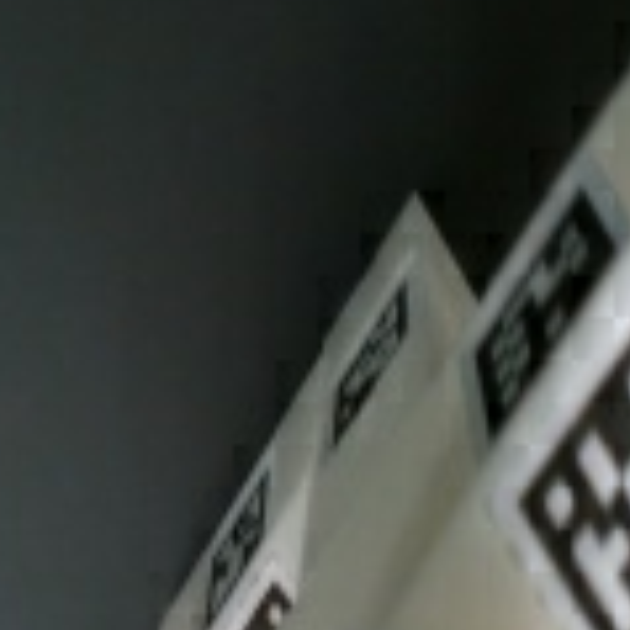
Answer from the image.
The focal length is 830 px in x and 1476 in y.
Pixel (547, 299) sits 0.097 m from the camera.
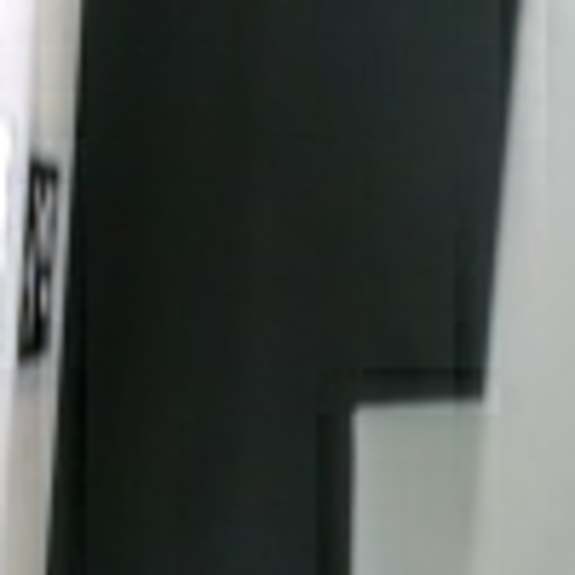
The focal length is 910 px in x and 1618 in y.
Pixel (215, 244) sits 0.179 m from the camera.
